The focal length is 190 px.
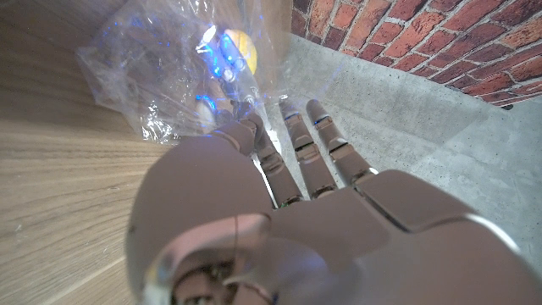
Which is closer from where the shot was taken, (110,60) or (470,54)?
(110,60)

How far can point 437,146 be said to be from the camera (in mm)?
778

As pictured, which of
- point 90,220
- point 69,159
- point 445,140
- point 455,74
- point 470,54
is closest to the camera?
point 69,159

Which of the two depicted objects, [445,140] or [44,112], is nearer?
[44,112]

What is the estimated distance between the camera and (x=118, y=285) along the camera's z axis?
0.232 m

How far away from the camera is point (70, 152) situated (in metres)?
0.132

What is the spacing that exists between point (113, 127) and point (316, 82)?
2.651ft

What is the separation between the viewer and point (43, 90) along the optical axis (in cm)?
10.8

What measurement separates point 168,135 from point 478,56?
2.742ft

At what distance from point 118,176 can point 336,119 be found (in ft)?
2.617

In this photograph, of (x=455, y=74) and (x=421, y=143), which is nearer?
(x=455, y=74)

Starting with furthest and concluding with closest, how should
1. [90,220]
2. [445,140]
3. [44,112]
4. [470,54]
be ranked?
[445,140] > [470,54] > [90,220] > [44,112]

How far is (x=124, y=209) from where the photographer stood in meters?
0.200

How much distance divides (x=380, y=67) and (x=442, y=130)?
0.349m

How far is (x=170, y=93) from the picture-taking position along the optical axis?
0.190 meters

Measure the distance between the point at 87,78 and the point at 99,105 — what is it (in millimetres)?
19

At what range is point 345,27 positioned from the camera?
24.06 inches

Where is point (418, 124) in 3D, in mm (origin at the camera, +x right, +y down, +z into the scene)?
(634, -127, 786)

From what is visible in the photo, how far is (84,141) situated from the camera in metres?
0.138

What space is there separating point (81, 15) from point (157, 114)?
0.084m

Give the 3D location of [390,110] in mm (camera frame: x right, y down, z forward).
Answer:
(525, -182, 798)

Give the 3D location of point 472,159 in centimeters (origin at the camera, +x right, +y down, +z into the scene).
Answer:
(83.7, 0.9, 76.5)

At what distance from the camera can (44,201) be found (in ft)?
0.417
